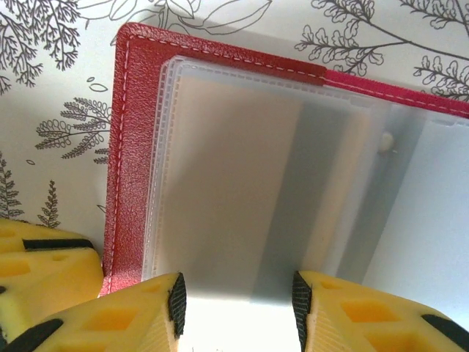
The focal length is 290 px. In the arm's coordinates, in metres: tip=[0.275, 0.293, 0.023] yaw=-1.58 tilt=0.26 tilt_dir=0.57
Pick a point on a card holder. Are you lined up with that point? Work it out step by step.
Card holder: at (132, 147)
Going straight down, the gripper lands at: (241, 278)
Error right in the picture ≈ -0.032 m
Error up in the picture ≈ 0.045 m
Picture right, in the arm's axes = (cos(yaw), sin(yaw)) = (cos(-1.58), sin(-1.58)) = (-0.009, -1.000)
Picture up, in the arm's axes = (-sin(yaw), cos(yaw)) = (1.000, -0.009)
Move = error right × picture right + error up × picture up = -0.032 × (-0.009, -1.000) + 0.045 × (1.000, -0.009) = (0.045, 0.032) m
New position = tip + move = (0.275, 0.293) + (0.045, 0.032) = (0.320, 0.325) m
Distance to move = √(0.045² + 0.032²) = 0.055 m
Lined up (within 0.02 m)? 0.055 ≥ 0.02, so no
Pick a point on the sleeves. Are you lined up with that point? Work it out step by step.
Sleeves: at (227, 169)
Going straight down, the gripper lands at: (241, 278)
Error right in the picture ≈ -0.003 m
Error up in the picture ≈ 0.038 m
Picture right, in the arm's axes = (cos(yaw), sin(yaw)) = (cos(-1.58), sin(-1.58)) = (-0.009, -1.000)
Picture up, in the arm's axes = (-sin(yaw), cos(yaw)) = (1.000, -0.009)
Move = error right × picture right + error up × picture up = -0.003 × (-0.009, -1.000) + 0.038 × (1.000, -0.009) = (0.038, 0.003) m
New position = tip + move = (0.275, 0.293) + (0.038, 0.003) = (0.313, 0.296) m
Distance to move = √(0.038² + 0.003²) = 0.038 m
Lined up (within 0.02 m)? 0.038 ≥ 0.02, so no
